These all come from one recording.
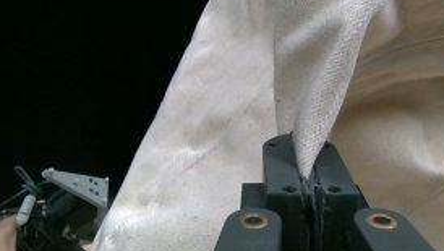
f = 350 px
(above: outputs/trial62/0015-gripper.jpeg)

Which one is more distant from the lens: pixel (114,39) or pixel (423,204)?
pixel (114,39)
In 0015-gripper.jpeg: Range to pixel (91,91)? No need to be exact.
about 1.2 m
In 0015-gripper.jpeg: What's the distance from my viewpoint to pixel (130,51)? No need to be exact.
about 1.2 m
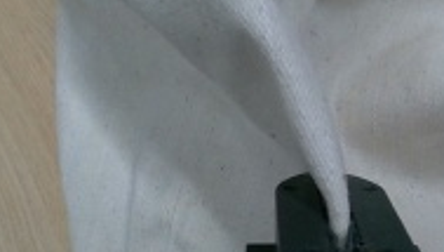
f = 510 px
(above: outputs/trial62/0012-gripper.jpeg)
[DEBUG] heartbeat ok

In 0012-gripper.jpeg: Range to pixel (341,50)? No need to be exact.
about 0.2 m
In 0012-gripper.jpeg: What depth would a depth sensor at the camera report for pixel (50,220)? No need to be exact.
about 0.2 m
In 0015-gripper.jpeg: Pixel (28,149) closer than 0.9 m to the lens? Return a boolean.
false
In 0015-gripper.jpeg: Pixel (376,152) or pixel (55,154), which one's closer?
pixel (376,152)
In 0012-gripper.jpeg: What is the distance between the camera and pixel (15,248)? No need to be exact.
about 0.2 m
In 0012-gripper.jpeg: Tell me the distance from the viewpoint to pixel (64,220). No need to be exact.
about 0.2 m
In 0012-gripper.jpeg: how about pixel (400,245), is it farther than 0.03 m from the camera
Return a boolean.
true
